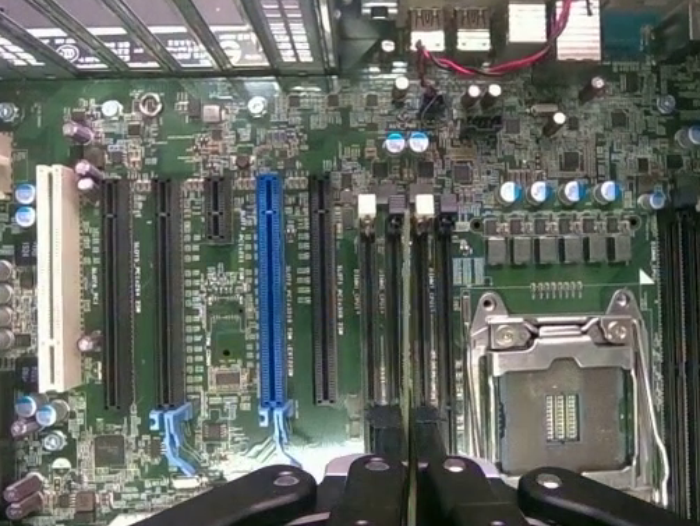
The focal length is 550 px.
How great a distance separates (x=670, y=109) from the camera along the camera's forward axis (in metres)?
0.222

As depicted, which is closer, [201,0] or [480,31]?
[201,0]

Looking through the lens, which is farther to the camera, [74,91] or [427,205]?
[74,91]

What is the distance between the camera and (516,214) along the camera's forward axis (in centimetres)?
22.3

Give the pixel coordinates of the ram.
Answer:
[406,377]

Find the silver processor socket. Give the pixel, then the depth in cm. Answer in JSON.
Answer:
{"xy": [559, 392], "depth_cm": 21.9}

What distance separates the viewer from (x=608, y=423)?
21.9 centimetres

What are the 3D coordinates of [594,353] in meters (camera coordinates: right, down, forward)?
(0.099, 0.037, 0.216)

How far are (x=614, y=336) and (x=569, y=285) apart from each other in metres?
0.027

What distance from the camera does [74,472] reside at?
0.226 m

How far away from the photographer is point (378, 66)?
226 millimetres

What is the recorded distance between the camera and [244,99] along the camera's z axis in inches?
8.93

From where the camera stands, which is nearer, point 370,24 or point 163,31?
point 163,31

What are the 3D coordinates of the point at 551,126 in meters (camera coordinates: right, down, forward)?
(0.081, -0.055, 0.216)

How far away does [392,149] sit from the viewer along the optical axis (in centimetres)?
21.7

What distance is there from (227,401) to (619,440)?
0.528 ft

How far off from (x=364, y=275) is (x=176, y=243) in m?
0.077

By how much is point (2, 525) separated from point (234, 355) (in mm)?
113

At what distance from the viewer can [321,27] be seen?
0.184m
